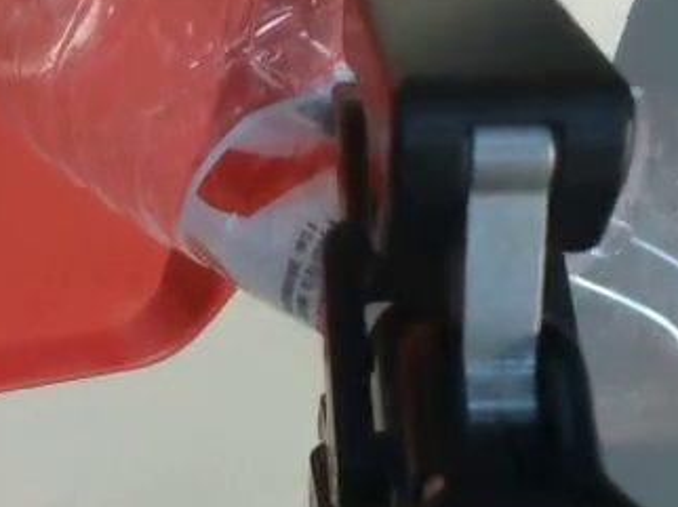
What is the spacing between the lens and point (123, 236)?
425mm

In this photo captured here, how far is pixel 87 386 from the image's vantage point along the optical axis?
0.458 meters

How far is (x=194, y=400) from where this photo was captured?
0.506m

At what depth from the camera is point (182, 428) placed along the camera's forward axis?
511 mm

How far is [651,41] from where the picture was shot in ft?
3.622

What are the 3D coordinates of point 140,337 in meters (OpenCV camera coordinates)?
(-0.070, 0.029, 0.443)

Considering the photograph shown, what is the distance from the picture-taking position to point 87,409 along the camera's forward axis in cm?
46.4

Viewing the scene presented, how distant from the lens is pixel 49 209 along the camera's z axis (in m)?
0.397

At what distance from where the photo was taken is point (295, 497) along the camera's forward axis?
0.599 m

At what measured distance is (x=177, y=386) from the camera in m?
0.494
